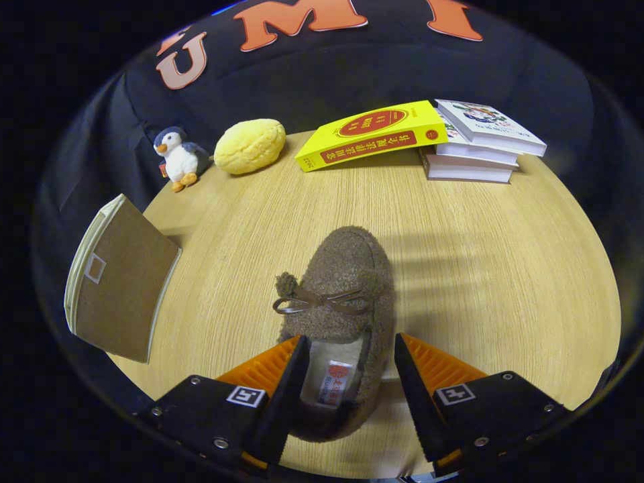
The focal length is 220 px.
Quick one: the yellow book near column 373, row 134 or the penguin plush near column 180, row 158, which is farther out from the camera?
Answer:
The penguin plush
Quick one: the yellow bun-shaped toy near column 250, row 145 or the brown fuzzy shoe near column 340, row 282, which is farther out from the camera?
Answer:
The yellow bun-shaped toy
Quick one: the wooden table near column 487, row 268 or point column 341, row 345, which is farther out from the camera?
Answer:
The wooden table near column 487, row 268
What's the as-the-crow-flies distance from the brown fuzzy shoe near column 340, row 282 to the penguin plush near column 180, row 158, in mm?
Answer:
617 mm
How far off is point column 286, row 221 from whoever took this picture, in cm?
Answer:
32.9 cm
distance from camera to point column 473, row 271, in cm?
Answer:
20.0 cm
